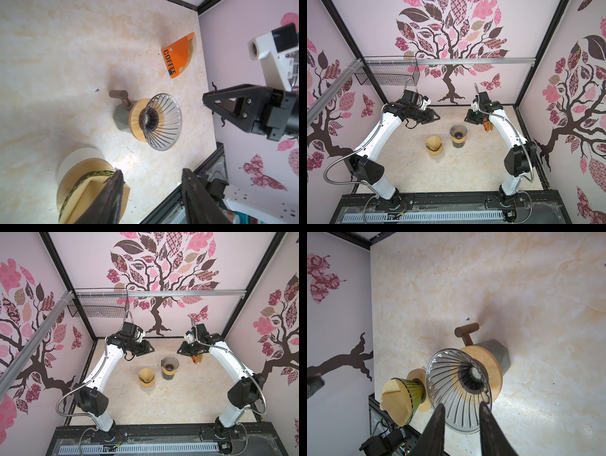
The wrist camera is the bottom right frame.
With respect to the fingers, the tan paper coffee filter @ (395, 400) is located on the left.
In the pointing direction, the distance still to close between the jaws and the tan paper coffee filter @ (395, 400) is 14.4 cm.
